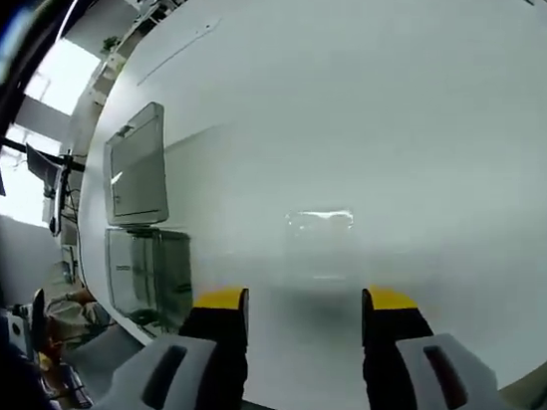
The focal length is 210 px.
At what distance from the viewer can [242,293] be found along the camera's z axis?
3.89 inches

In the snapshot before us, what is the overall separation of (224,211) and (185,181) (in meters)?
0.074

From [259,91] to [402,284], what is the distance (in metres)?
0.227

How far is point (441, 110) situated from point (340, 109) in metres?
0.091

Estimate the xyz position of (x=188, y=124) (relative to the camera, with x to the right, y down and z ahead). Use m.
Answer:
(-0.116, -0.105, 0.251)

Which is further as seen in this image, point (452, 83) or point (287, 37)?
point (287, 37)

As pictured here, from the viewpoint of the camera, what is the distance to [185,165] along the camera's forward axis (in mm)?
237

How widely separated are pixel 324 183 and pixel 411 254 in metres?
0.085

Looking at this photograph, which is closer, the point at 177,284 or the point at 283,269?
the point at 283,269

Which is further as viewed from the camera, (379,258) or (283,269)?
(283,269)

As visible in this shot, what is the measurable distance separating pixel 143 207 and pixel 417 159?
0.253 m

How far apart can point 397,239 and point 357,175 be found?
56 millimetres

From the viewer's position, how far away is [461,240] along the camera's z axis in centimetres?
10.3

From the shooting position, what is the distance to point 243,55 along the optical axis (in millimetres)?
234

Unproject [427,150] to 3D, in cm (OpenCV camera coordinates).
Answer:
(11.5, -4.1, 12.3)

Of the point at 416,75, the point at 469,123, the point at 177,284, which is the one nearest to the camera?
the point at 469,123

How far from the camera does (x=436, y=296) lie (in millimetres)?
105

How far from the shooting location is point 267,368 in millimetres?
153

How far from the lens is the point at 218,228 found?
0.198m

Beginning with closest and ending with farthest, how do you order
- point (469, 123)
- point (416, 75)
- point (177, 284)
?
point (469, 123)
point (416, 75)
point (177, 284)

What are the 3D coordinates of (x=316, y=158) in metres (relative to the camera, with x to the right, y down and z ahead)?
(0.034, -0.037, 0.164)

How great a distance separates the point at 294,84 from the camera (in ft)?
0.611

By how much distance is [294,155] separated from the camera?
173 mm
